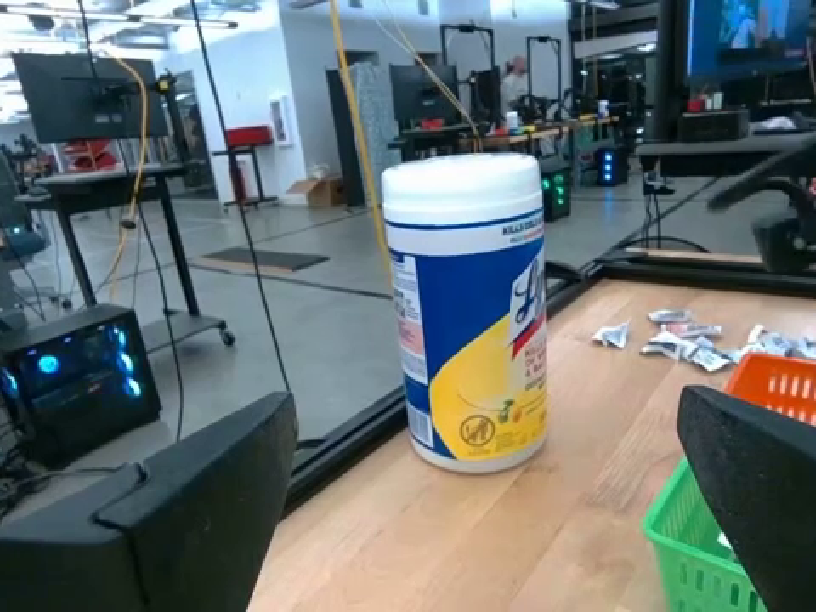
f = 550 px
- Does the end effector need a leftward or rightward shift to align with the orange tray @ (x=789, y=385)? Answer in a sentence.
- Relative to the end effector, the orange tray falls on the right.
- How far forward is the orange tray, measured from the fingertips along where the gripper points? (Unit: mm) Answer in a sentence.
- For the fingertips to be even with the orange tray, the arm must advance 254 millimetres.
